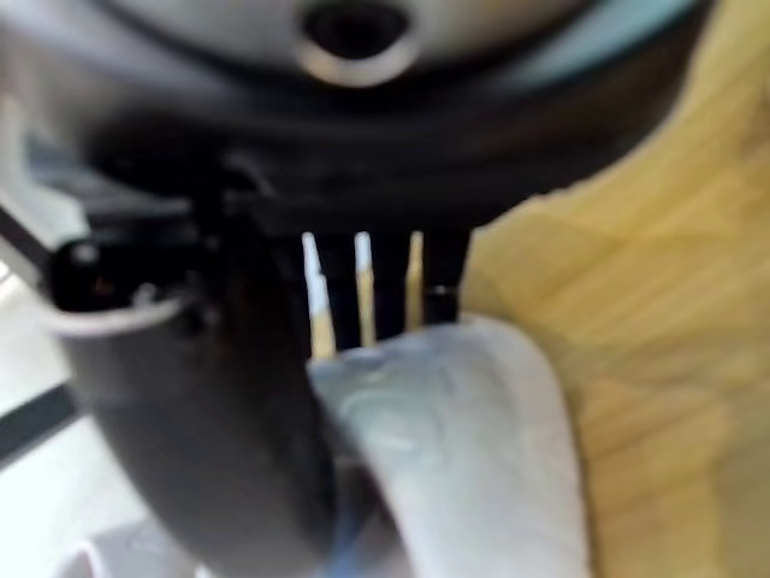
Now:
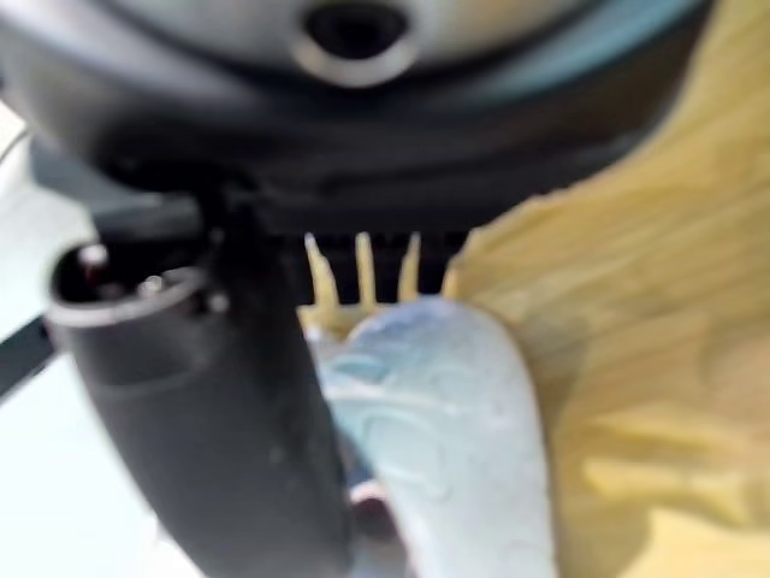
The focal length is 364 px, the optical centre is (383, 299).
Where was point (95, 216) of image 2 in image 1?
on the gripper
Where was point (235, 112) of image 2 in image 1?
on the gripper
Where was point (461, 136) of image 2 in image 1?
on the gripper
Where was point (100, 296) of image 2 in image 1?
on the gripper
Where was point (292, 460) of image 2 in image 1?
on the gripper
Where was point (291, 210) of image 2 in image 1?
on the gripper
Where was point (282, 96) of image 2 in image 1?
on the gripper
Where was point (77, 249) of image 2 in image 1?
on the gripper
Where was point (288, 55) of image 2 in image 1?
on the gripper
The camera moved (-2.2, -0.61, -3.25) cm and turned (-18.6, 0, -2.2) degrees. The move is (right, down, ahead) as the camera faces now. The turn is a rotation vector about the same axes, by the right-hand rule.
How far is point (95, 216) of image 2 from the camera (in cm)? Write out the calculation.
Same point in image 1: it moves with the camera, so can't triangulate
Depth by eye ≈ 5.2 cm
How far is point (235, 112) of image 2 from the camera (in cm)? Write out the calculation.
Same point in image 1: it moves with the camera, so can't triangulate
Depth by eye ≈ 4.2 cm
